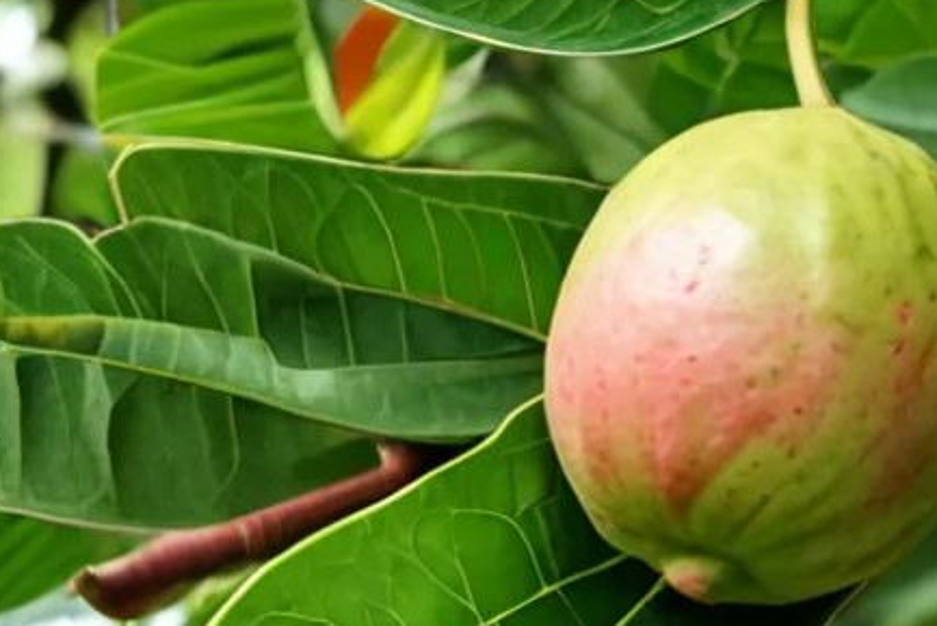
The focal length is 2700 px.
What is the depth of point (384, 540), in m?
0.373
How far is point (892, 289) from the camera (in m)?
0.359
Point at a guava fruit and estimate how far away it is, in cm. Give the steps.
Location: (775, 354)
Edge pixels: (693, 596), (849, 115)
Apparent size = sqrt((849 - 693)**2 + (596 - 115)**2) = 506 px
Physical size ~ 6.7 cm
Depth = focal length * physical size / apparent size = 2700 * 6.7 / 506 = 35.8 cm
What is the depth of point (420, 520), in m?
0.377
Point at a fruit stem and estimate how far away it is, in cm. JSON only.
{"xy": [803, 37], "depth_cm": 39.6}
